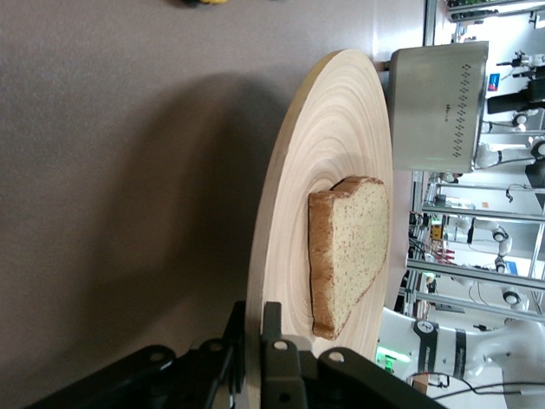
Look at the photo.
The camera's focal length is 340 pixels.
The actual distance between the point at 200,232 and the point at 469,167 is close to 634 mm.
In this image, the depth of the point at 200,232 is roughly 205 mm.
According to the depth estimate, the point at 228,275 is 236 mm from the camera.
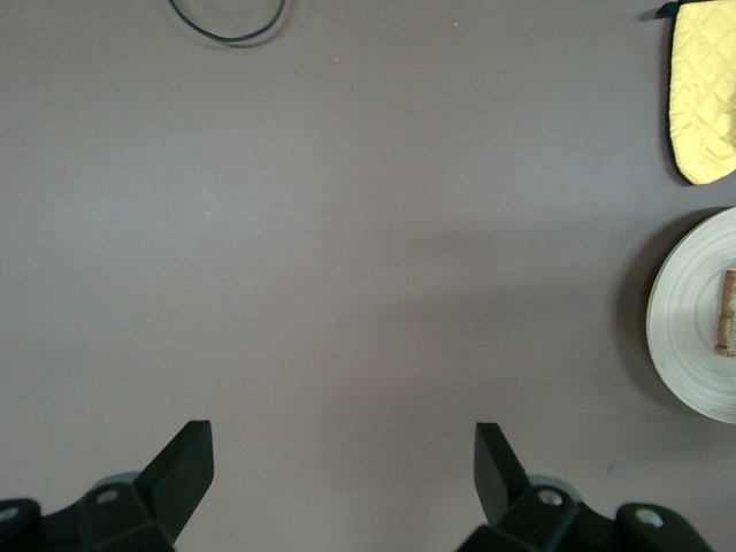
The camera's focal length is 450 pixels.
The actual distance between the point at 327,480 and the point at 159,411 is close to 249 mm.
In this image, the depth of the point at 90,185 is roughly 556 mm.
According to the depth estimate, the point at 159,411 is 599 mm from the camera.
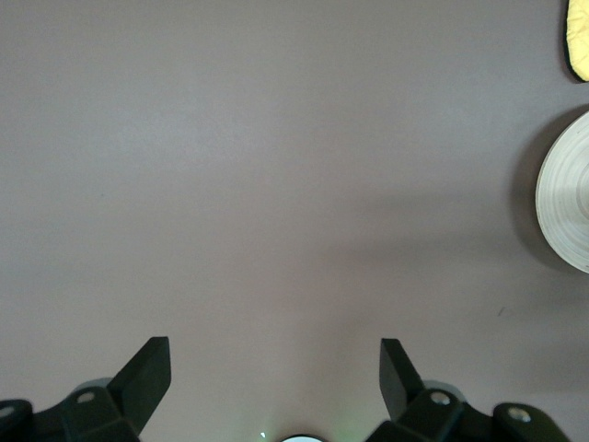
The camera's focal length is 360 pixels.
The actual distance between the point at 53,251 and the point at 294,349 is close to 479 mm.
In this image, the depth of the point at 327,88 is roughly 591 mm.
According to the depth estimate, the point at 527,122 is 601 mm from the camera.
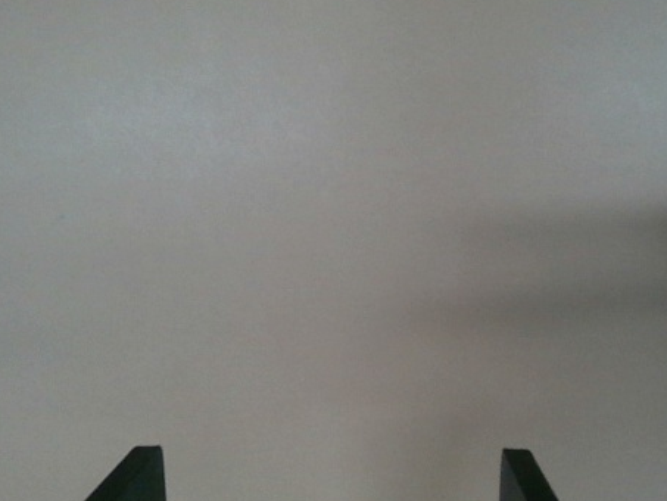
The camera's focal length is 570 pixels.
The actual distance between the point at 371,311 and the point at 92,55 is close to 403 mm.
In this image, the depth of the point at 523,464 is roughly 134 mm.
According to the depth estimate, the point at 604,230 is 609 mm from the camera.
